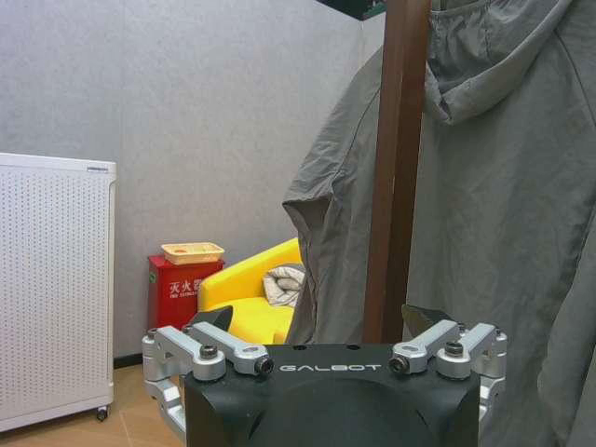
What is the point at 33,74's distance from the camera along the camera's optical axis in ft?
4.478

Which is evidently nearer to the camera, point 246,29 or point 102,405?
point 102,405

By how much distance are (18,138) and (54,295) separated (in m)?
0.642

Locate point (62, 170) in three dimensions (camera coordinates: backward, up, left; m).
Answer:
(-1.140, 0.182, 0.742)

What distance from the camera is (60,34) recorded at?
1388 mm

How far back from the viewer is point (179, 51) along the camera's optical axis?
165.0 cm

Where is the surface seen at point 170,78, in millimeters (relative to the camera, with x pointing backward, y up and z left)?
(-1648, 679, 582)

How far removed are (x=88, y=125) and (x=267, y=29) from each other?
1.013 meters

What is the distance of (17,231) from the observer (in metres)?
1.085

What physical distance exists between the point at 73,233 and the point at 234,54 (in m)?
1.155

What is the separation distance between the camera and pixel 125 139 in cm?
157.9

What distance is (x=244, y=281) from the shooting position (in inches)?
62.76

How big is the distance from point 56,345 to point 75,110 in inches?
35.44

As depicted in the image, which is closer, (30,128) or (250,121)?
(30,128)

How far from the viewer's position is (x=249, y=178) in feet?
6.421

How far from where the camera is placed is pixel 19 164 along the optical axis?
107.0 centimetres

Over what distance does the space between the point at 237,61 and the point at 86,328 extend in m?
1.375

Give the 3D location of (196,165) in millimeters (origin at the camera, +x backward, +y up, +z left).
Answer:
(-1780, 309, 503)

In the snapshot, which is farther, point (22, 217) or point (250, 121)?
point (250, 121)

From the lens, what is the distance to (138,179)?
1.636 m

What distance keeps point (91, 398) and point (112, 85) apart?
122.6cm
